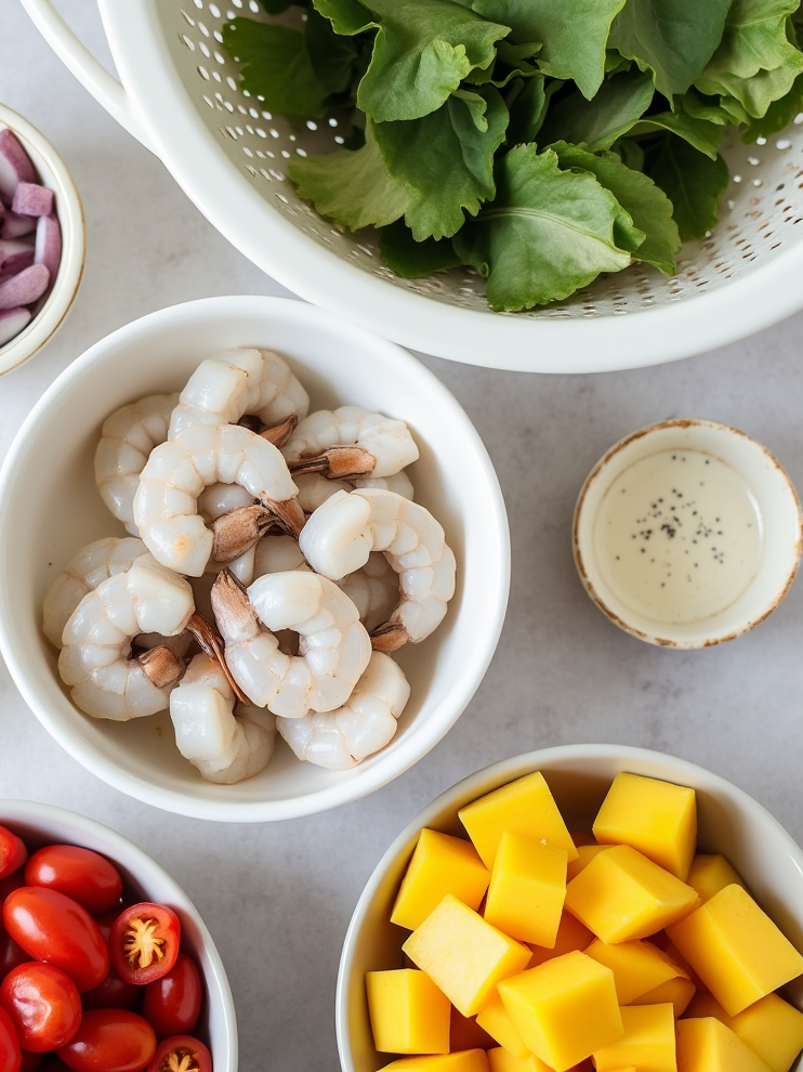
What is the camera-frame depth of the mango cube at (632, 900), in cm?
47.8
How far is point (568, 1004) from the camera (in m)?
0.460
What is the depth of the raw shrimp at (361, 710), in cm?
46.8
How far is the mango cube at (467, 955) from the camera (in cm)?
47.4
